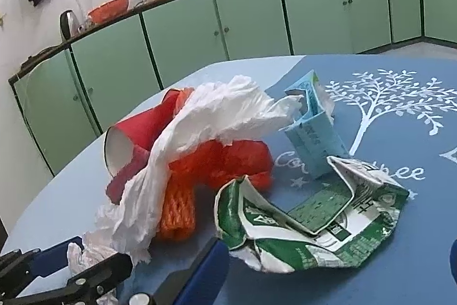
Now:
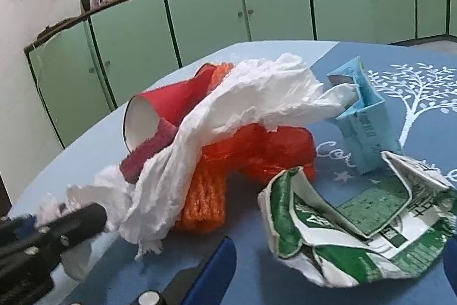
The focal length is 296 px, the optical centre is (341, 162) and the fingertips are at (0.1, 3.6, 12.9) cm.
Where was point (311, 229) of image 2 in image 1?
[256, 226]
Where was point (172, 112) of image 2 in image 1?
[144, 139]
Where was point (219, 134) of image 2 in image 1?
[182, 152]
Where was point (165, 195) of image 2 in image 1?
[145, 210]
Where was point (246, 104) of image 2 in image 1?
[203, 124]
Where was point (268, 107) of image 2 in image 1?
[223, 124]
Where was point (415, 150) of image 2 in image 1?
[366, 153]
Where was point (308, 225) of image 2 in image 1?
[255, 224]
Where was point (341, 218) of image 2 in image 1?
[287, 217]
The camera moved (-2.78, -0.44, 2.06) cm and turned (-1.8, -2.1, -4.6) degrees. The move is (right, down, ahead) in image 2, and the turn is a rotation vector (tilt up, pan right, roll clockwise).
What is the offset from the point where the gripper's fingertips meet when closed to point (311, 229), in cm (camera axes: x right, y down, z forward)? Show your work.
Same point in image 1: (256, 226)
Lens distortion: too large to triangulate
Estimated depth ≈ 12.3 cm
Right of the camera = (x − centre x) × depth / focal length = (311 − 341) × 12.3 / 296 = -1.2 cm
Down from the camera = (y − centre y) × depth / focal length = (229 − 162) × 12.3 / 296 = 2.8 cm
Offset = (right, down, depth) − fingertips = (-1.2, 2.8, 12.3) − (0.1, 3.6, 12.9) = (-1.3, -0.8, -0.6) cm
Between the fingers? yes
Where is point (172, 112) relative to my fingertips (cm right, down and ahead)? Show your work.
Same point in image 1: (144, 139)
Lens distortion: too large to triangulate
Estimated depth ≈ 16.7 cm
Right of the camera ≈ -10.9 cm
Down from the camera ≈ -3.2 cm
Offset = (right, down, depth) − fingertips = (-10.9, -3.2, 16.7) − (0.1, 3.6, 12.9) = (-11.0, -6.8, 3.8) cm
Between the fingers? no
